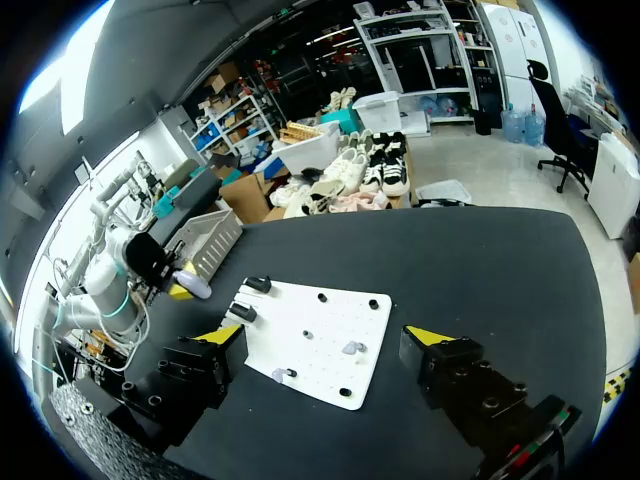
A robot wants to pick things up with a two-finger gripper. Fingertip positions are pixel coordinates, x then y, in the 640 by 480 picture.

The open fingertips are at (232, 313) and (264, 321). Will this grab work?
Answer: Yes

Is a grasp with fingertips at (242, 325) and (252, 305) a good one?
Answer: Yes

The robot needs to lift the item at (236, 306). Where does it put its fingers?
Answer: [[247, 299], [247, 332]]

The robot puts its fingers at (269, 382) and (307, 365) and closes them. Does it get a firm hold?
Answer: Yes

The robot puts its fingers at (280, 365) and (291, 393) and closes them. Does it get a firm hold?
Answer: Yes

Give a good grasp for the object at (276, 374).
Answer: [[277, 396], [300, 355]]

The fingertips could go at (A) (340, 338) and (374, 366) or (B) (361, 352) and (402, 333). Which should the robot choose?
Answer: A

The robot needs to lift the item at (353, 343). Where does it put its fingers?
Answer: [[334, 358], [374, 341]]

